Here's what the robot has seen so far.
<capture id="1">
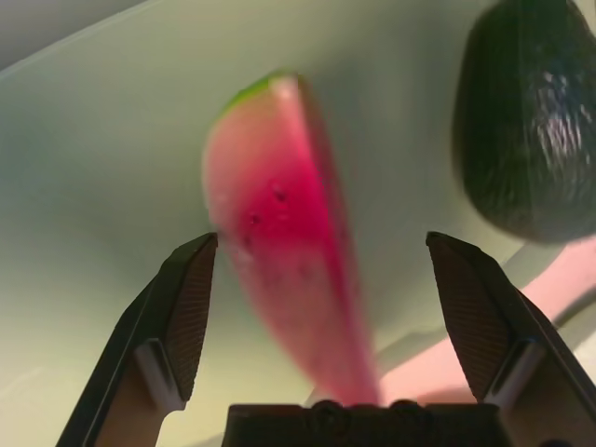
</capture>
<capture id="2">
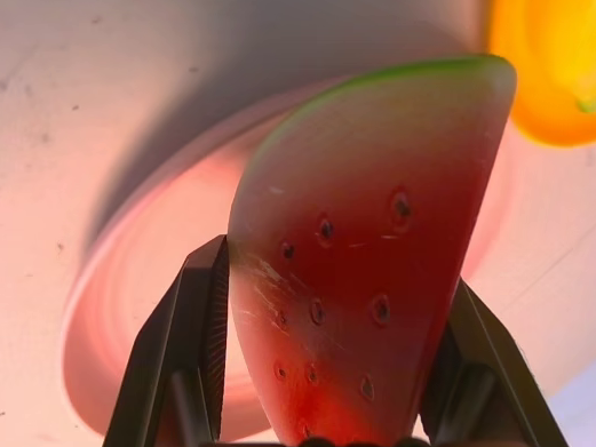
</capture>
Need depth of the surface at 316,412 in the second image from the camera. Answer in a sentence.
Looking through the camera, the surface at 316,412 in the second image is about 110 mm away.

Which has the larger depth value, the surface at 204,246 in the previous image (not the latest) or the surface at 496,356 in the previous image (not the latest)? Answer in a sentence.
Out of the surface at 204,246 in the previous image (not the latest) and the surface at 496,356 in the previous image (not the latest), the one further from the camera is the surface at 204,246 in the previous image (not the latest).

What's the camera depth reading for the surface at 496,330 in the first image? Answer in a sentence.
The depth of the surface at 496,330 in the first image is 83 mm.

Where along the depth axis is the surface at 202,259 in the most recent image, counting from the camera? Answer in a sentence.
Along the camera's viewing axis, the surface at 202,259 in the most recent image is 109 mm out.

